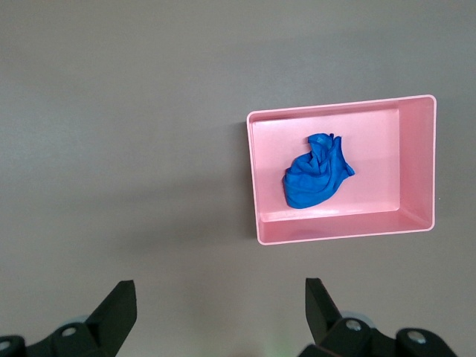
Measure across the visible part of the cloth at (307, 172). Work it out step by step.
Actual span ≈ 12.9 cm
Edge pixels: (283, 182), (343, 158)
Span in pixels = √((343 − 283)² + (182 − 158)²) = 65 px
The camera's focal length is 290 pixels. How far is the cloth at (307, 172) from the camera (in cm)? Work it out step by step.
Depth = focal length × actual span / span in pixels = 290 × 12.9 / 65 = 57.6 cm
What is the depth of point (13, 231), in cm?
64.5
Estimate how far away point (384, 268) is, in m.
0.636
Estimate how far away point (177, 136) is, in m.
0.596
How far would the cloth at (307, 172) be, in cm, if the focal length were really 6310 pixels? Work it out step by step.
Depth = focal length × actual span / span in pixels = 6310 × 12.9 / 65 = 1252.3 cm
